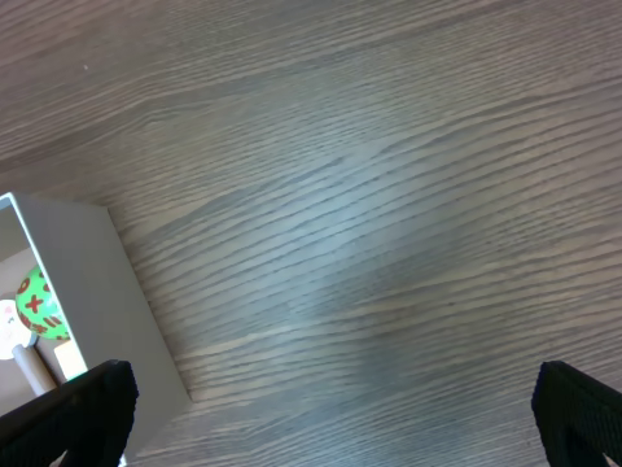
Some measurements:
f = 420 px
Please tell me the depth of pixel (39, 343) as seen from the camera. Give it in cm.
38
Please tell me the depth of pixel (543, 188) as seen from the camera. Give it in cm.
33
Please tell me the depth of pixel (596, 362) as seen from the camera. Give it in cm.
32
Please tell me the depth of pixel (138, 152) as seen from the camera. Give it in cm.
37
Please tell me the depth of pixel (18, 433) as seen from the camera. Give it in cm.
7
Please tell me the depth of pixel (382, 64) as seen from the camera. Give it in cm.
35
